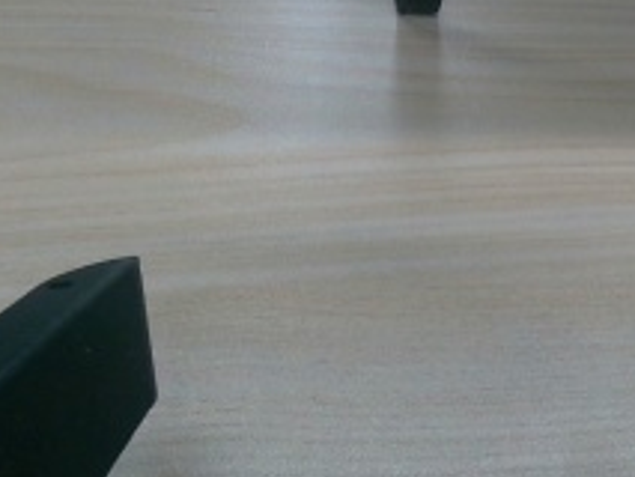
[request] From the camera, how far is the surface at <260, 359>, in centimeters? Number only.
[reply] 15.9
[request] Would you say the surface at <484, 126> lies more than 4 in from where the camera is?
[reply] yes
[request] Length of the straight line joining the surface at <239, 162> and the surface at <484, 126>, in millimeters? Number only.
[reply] 86
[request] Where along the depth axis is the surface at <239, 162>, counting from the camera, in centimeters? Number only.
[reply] 20.4
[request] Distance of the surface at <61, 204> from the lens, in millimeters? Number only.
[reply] 193
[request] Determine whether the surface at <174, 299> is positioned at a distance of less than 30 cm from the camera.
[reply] yes
